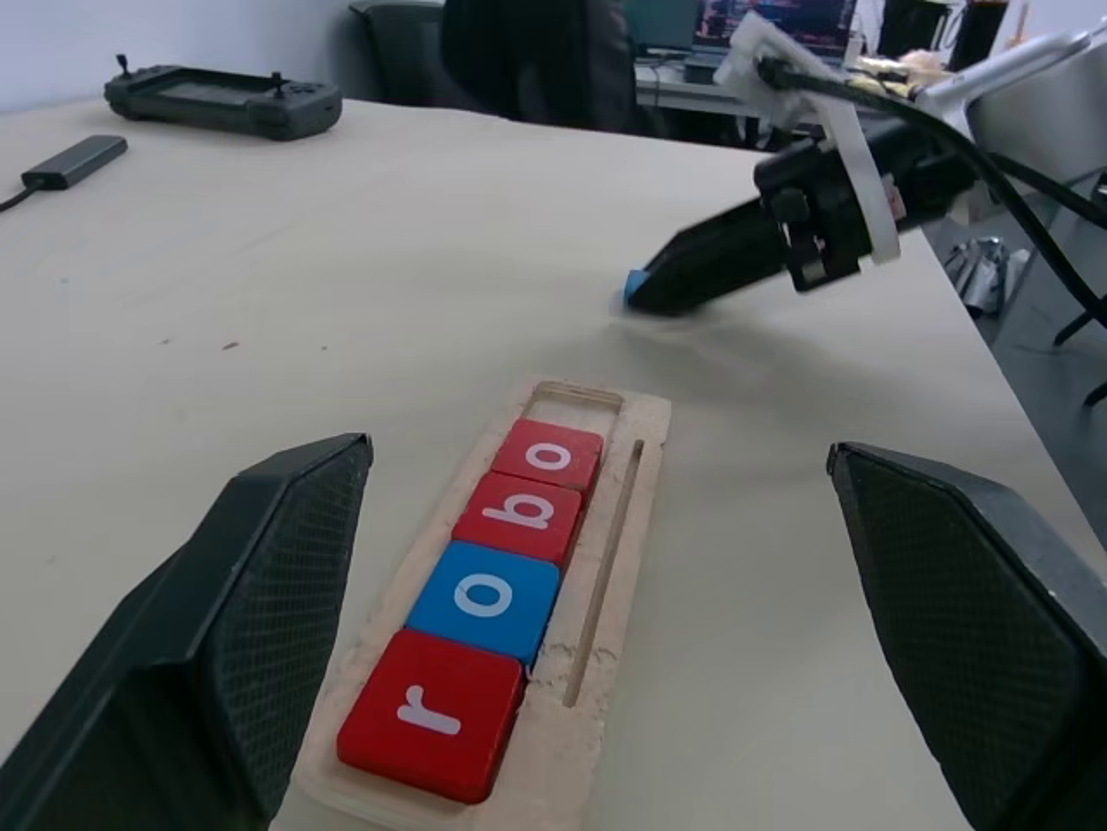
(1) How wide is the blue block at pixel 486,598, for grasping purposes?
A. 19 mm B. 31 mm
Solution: B. 31 mm
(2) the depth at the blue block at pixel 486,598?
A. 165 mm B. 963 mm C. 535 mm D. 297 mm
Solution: A. 165 mm
